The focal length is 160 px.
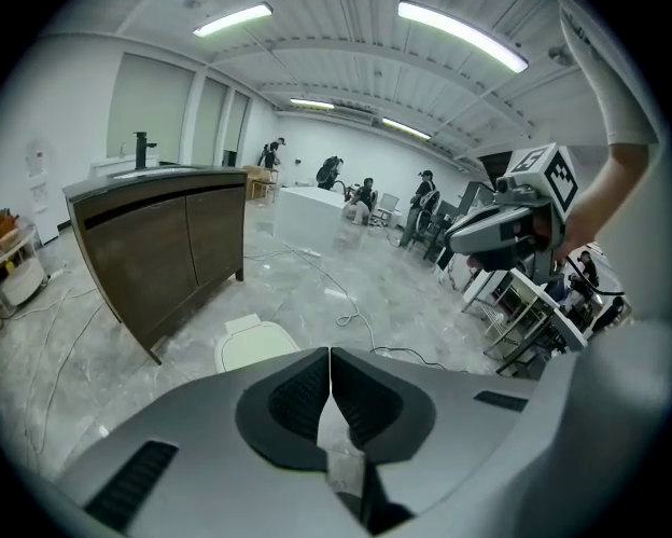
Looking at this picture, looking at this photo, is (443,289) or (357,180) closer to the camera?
(443,289)

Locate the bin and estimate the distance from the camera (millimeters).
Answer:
[252, 340], 388 millimeters

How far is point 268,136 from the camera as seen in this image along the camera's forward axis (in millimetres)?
4083

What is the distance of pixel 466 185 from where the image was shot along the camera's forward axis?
13.204 feet

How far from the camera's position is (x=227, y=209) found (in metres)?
0.70

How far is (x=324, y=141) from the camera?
4.21 meters

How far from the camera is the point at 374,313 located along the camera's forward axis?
1250 mm

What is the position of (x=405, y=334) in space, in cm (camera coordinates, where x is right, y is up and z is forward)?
(52.8, -49.8, 113.4)

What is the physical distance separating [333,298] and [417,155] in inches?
201.43

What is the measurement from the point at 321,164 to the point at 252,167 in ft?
7.76

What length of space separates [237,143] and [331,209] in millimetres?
4204

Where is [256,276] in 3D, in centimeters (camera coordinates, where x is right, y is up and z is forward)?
(-61.7, -5.9, 118.7)

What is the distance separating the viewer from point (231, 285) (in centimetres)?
102.4

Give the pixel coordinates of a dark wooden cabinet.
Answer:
[161,239]

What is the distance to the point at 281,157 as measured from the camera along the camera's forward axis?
15.042 feet

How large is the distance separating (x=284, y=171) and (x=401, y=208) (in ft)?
13.05

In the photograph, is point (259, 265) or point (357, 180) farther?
point (357, 180)

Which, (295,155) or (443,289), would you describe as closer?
(443,289)

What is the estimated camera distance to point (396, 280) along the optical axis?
182.8 centimetres
